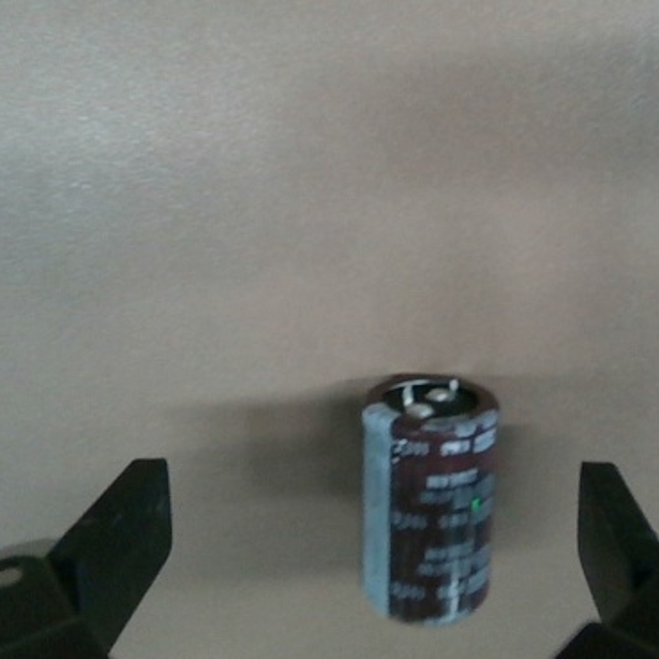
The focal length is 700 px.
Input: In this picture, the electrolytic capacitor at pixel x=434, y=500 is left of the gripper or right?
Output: right
